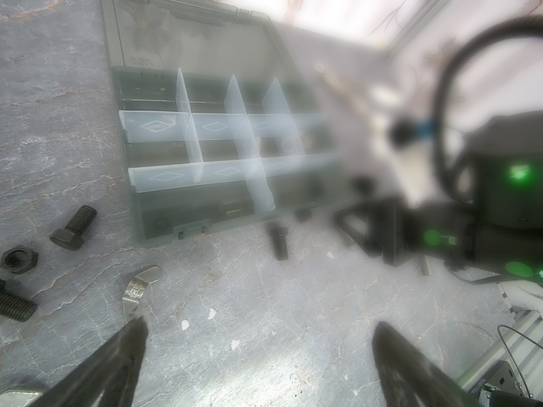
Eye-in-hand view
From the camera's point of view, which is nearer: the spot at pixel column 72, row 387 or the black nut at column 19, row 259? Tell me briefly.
Closer: the spot at pixel column 72, row 387
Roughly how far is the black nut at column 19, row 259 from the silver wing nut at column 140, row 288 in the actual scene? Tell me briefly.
The distance is about 10.7 cm.
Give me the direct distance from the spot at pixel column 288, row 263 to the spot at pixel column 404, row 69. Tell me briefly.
Somewhere around 72.5 cm.
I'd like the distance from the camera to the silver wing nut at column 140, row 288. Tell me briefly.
About 22.0 cm from the camera.
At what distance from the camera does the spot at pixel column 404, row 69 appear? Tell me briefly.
Around 72.2 cm.
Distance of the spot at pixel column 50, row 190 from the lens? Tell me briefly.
That's 22.3 cm.
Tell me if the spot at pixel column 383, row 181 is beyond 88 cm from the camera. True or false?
False
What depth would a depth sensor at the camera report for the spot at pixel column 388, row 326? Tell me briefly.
Approximately 9.0 cm.
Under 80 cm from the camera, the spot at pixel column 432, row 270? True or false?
True
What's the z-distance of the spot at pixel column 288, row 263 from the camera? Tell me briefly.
31.7 cm, roughly.
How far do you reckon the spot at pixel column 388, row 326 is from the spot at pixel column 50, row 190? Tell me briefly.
Looks like 31.0 cm.
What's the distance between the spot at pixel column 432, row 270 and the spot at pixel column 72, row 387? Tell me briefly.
Roughly 53.0 cm in a straight line.
